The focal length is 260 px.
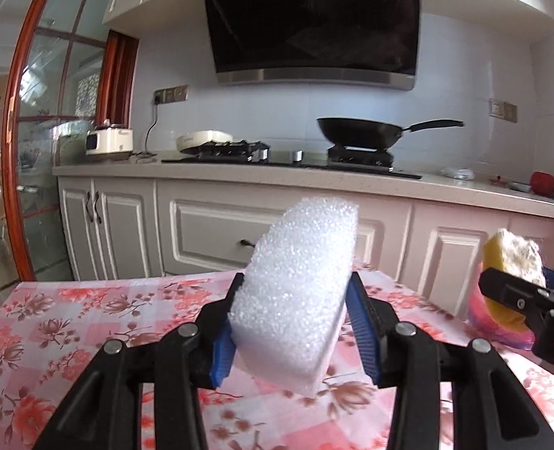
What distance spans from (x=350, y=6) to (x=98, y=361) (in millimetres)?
1144

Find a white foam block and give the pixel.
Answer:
(299, 289)

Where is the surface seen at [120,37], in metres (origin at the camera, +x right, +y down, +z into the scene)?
(-1.065, -1.202, 1.169)

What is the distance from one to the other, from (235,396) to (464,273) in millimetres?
637

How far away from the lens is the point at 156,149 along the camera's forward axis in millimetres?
1399

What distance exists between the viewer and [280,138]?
1183 millimetres

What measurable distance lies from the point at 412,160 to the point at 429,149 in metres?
0.10

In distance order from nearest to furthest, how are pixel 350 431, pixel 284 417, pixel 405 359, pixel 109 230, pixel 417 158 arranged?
pixel 405 359 → pixel 350 431 → pixel 284 417 → pixel 109 230 → pixel 417 158

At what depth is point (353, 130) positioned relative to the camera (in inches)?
29.35

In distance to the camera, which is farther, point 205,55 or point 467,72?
point 205,55

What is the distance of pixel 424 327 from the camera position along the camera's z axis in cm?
34.4

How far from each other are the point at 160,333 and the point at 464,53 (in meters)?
1.50

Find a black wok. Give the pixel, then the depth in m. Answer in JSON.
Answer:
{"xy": [363, 133], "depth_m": 0.740}

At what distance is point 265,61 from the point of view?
38.86 inches

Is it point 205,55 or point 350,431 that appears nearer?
point 350,431

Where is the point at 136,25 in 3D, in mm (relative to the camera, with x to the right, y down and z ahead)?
(-915, -1218, 1111)

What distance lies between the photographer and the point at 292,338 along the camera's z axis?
0.09m

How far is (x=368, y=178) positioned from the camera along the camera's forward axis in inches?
22.01

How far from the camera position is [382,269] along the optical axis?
2.076 ft
